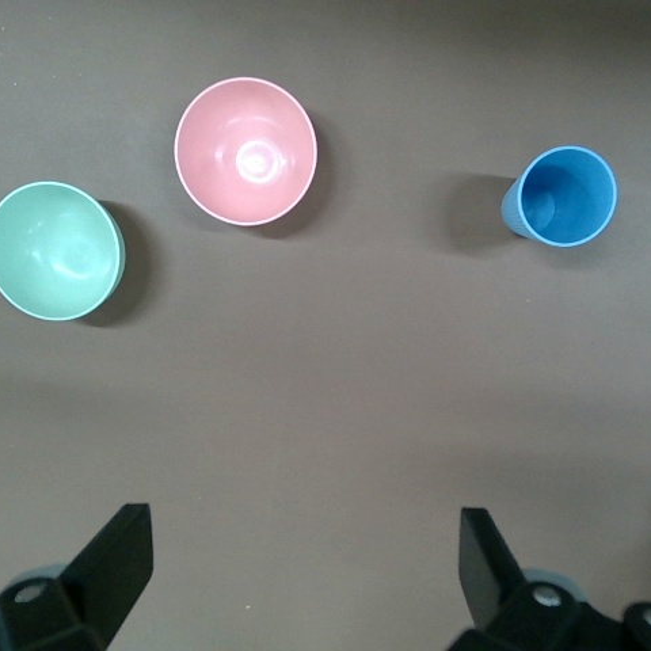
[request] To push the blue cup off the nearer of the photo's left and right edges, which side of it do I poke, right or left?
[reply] Left
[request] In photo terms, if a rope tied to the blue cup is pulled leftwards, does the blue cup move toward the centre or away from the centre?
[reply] Toward the centre
